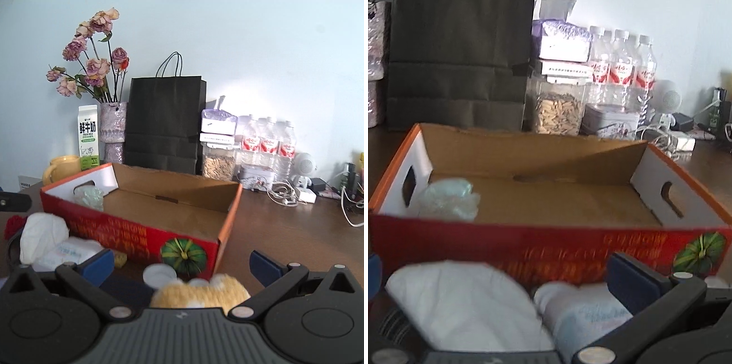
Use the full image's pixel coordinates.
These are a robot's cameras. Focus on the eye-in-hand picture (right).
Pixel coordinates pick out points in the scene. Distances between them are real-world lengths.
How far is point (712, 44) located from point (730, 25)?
0.088 meters

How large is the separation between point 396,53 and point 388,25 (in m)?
0.062

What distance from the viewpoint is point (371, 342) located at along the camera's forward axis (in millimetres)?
60

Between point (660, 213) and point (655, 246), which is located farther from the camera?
point (660, 213)

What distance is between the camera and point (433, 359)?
2.25 inches

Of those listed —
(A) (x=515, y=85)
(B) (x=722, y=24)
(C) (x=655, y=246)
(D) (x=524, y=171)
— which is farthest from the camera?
(B) (x=722, y=24)

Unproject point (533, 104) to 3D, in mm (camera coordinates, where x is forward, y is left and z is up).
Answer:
(659, 29, 147)

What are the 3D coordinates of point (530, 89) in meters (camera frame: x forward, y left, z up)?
(0.654, 0.035, 0.176)

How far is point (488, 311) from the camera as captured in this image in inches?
8.52

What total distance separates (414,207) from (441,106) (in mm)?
339

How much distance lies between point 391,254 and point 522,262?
0.103 m

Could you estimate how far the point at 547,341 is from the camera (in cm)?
21.2

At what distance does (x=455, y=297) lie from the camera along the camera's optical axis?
21.7 centimetres

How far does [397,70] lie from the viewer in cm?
56.3

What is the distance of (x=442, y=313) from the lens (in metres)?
0.203

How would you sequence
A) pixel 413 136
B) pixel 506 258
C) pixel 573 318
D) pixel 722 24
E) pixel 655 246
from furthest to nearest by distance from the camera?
pixel 722 24 > pixel 413 136 > pixel 655 246 > pixel 506 258 > pixel 573 318

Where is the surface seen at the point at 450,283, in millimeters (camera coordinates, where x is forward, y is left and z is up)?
(225, 65, -69)

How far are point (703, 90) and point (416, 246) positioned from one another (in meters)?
0.871

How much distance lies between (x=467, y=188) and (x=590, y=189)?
214mm

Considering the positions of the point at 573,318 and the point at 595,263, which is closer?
the point at 573,318

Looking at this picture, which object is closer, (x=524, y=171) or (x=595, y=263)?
(x=595, y=263)

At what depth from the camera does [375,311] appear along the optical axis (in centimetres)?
23.7

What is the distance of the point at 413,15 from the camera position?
20.96 inches
